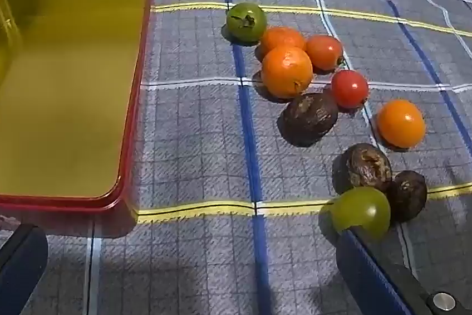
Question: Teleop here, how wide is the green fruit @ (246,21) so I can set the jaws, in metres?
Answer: 0.035 m

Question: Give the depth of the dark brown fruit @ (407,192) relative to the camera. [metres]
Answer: 0.183 m

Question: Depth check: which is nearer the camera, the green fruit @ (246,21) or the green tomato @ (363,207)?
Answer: the green tomato

